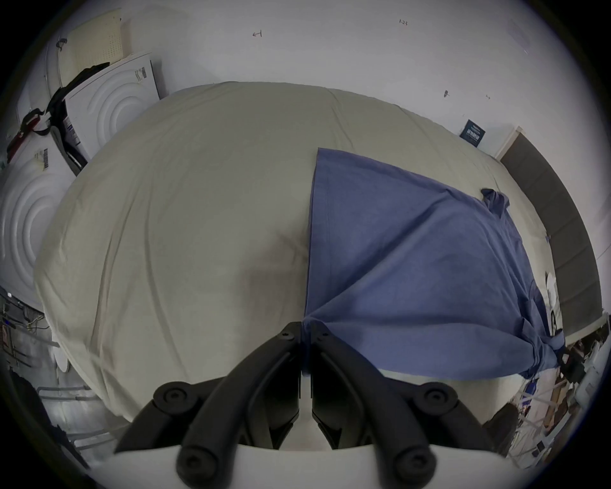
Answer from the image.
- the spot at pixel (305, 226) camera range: 21.9 cm.
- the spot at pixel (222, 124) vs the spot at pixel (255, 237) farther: The spot at pixel (222, 124).
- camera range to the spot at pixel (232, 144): 29.0 cm.
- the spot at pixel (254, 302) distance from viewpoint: 17.3 cm.
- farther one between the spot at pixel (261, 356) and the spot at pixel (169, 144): The spot at pixel (169, 144).
